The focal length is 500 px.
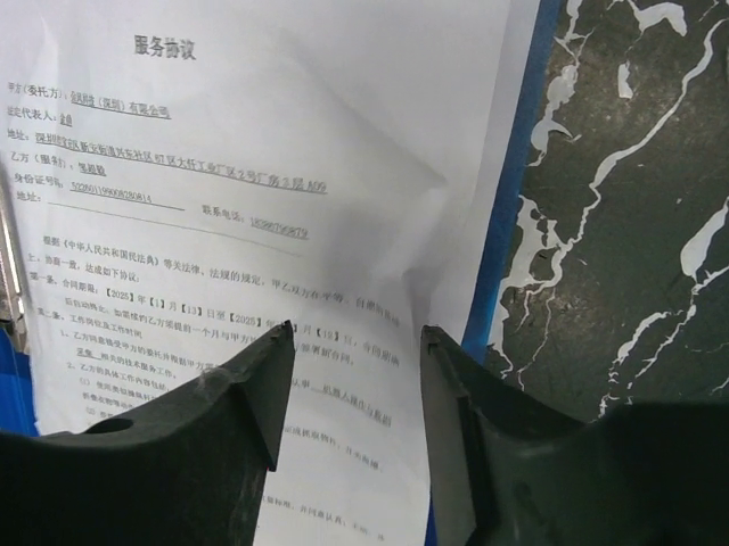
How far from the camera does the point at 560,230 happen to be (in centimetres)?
17.9

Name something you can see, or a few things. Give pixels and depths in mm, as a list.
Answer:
- printed files (238,171): 197 mm

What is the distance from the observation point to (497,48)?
6.40 inches

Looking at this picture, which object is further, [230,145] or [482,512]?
[230,145]

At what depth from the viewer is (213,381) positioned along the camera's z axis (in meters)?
0.10

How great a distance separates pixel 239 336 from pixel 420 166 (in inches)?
4.40

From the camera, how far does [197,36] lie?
0.18m

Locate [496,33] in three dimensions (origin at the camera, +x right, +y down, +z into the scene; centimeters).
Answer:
(4.3, -7.9, 16.1)

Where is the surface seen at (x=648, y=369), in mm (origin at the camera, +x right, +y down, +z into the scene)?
(112, 38, 190)

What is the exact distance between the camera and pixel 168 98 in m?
0.19

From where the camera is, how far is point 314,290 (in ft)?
0.69

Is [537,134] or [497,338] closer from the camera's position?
[537,134]

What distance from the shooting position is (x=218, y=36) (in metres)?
0.18

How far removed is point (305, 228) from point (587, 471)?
0.17 metres

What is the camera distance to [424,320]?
0.666ft

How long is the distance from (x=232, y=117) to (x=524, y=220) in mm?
116

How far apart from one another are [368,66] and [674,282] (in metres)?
0.14
